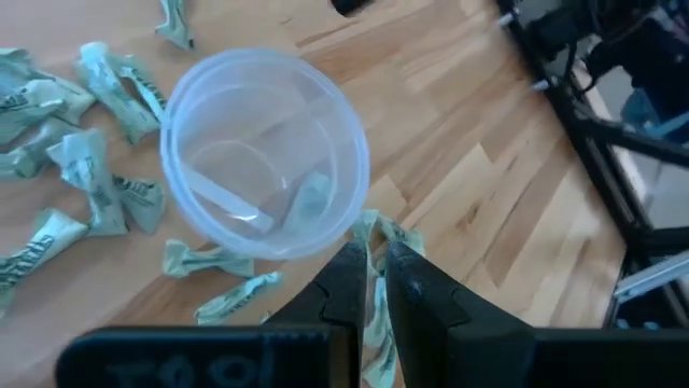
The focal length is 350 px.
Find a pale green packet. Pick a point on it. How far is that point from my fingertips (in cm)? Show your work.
Where the fingertips would meet: at (379, 259), depth ≈ 11.0 cm
Pale green packet: at (185, 260), depth ≈ 21.6 cm
Ahead = object depth - fingertip depth = 21.6 - 11.0 = 10.6 cm
Right of the fingertips ≈ -11.1 cm
Down from the fingertips ≈ 2.0 cm
Straight-line distance = √(ahead² + right² + down²) = √(10.6² + (-11.1)² + 2.0²) = 15.5 cm
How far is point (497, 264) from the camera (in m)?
0.382
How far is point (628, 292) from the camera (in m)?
0.514
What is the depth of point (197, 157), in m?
0.233
